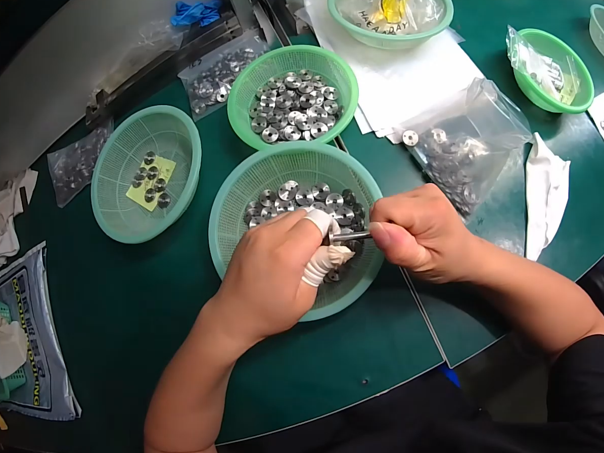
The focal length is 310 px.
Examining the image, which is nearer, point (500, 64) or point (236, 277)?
point (236, 277)

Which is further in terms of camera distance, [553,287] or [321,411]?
[321,411]

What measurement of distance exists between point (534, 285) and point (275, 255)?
25.2 centimetres

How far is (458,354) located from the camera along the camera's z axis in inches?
12.60

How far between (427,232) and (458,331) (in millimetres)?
182

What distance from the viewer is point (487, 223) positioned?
1.136ft

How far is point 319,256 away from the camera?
236mm

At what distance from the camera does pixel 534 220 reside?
1.083ft

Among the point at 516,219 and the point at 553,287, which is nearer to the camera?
the point at 553,287

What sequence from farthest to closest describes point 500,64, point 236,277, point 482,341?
point 500,64 > point 482,341 > point 236,277

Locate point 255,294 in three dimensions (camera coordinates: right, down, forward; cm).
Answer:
(-3.5, 5.0, 22.4)

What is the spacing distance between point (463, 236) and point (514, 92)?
0.329 m

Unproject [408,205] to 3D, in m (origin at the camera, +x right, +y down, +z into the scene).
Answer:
(0.081, -0.016, 0.228)

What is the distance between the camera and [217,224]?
335 millimetres

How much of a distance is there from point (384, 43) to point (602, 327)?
0.484 meters

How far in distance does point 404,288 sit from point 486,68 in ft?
1.192

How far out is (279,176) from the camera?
376 mm

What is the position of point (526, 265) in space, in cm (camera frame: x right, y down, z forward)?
(22.9, 4.6, 25.8)

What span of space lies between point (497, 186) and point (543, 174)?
0.081m

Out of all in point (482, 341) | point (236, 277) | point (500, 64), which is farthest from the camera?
point (500, 64)

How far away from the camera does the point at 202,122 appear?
0.432 metres

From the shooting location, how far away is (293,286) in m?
0.230

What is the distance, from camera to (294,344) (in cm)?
35.4
